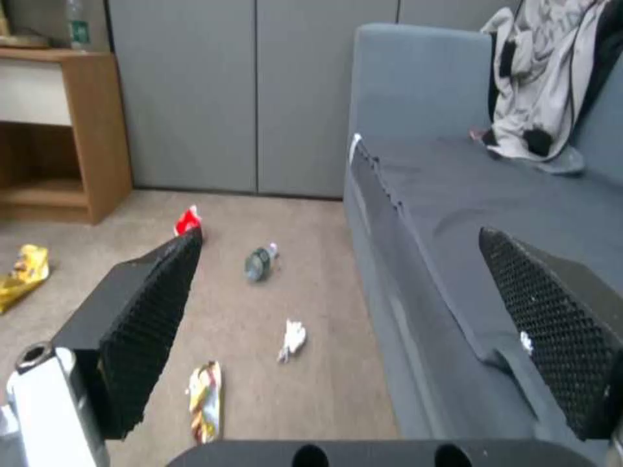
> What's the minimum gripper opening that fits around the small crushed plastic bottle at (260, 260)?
7.4 cm
